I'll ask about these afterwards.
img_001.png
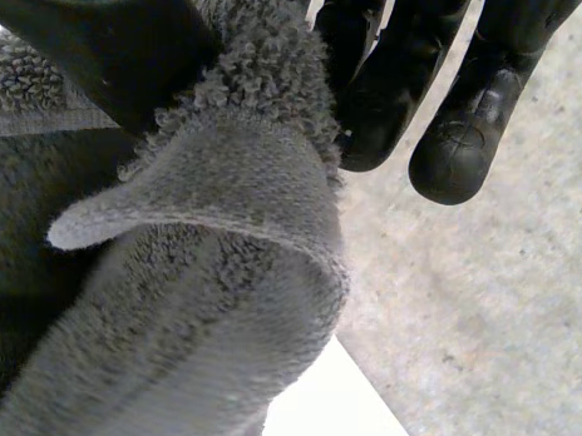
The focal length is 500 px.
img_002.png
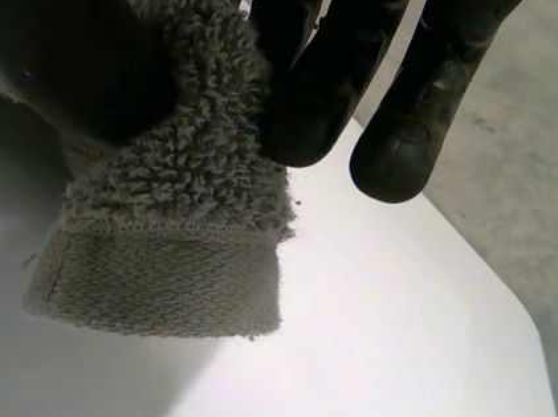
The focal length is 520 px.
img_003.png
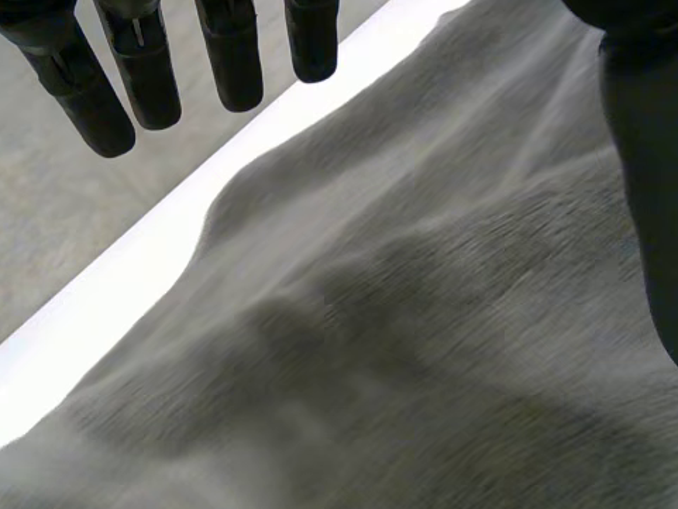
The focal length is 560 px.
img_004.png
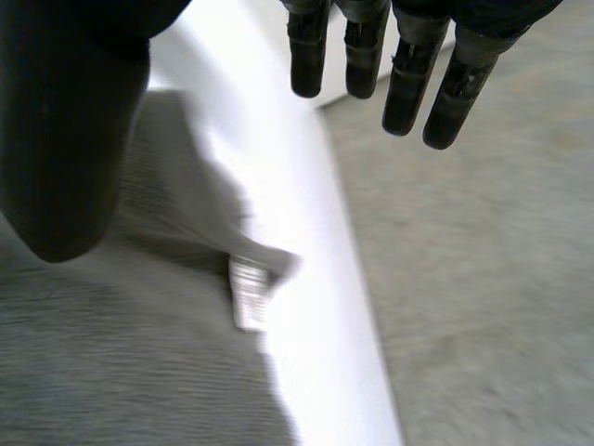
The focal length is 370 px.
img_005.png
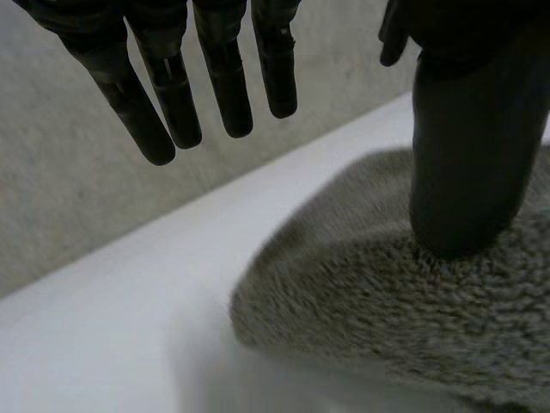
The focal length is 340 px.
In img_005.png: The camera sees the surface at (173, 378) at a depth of 224mm.
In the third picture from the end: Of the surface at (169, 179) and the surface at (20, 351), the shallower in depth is the surface at (20, 351).
